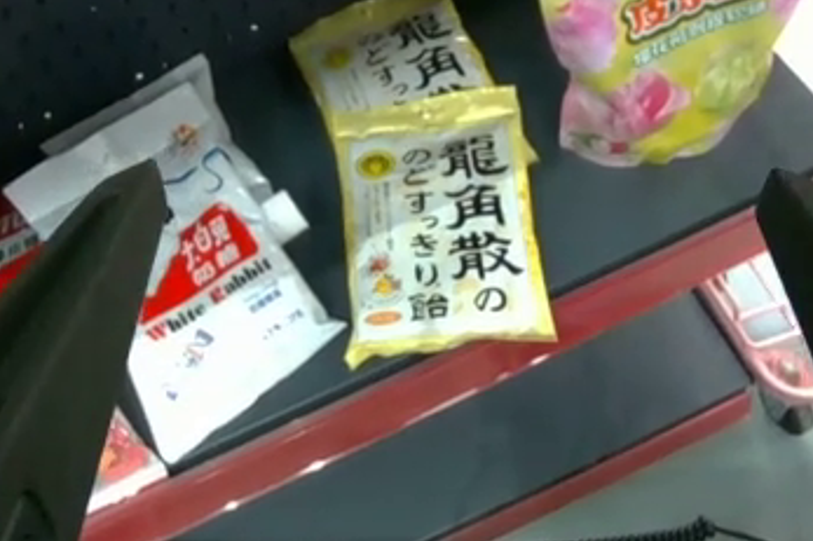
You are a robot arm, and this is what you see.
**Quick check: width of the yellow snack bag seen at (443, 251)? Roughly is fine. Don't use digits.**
twelve centimetres

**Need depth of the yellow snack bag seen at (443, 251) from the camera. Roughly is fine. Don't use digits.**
fifty centimetres

